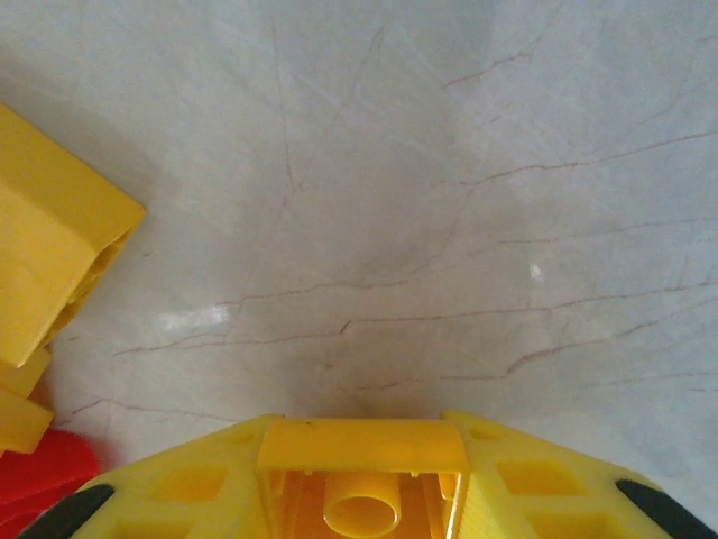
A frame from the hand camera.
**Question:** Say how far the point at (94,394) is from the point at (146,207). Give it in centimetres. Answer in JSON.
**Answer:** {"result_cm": 5.1}

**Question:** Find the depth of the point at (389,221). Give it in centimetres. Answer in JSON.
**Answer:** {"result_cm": 7.5}

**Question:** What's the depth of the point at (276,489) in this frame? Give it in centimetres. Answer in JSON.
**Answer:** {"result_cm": 7.5}

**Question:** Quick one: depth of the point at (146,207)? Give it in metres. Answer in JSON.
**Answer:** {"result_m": 0.076}

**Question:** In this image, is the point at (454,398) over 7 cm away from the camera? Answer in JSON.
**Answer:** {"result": true}

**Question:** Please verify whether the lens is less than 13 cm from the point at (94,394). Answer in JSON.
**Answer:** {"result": true}

